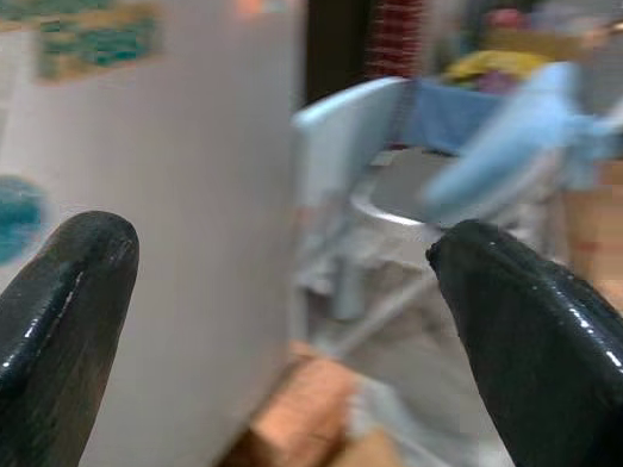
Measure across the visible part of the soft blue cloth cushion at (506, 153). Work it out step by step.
Real size ≈ 37.2 cm
Opposite edges: (437, 223), (577, 83)
Size in pixels = √((577 - 437)² + (223 - 83)²) = 198 px
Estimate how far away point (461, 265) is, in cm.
9.3
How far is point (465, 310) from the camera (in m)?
0.092
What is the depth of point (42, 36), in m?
0.329
